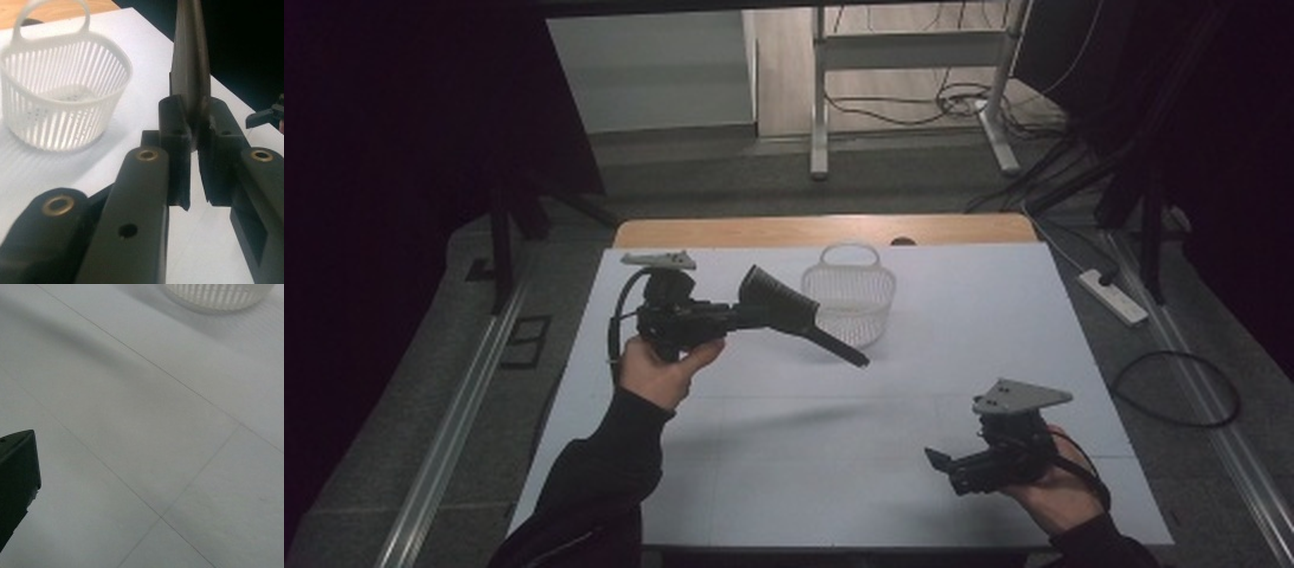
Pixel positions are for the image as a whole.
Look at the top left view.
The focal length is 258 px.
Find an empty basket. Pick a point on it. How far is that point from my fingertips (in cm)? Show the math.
Where the fingertips would meet: at (184, 131), depth: about 10.8 cm
Empty basket: at (63, 94), depth: about 34.8 cm
Ahead = object depth - fingertip depth = 34.8 - 10.8 = 24.0 cm
Right of the fingertips: about -15.3 cm
Down from the fingertips: about -6.1 cm
Total distance = sqrt(ahead^2 + right^2 + down^2) = sqrt(24.0^2 + (-15.3)^2 + (-6.1)^2) = 29.1 cm
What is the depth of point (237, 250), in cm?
33.9
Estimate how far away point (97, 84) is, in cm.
35.4
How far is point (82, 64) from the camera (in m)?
0.337
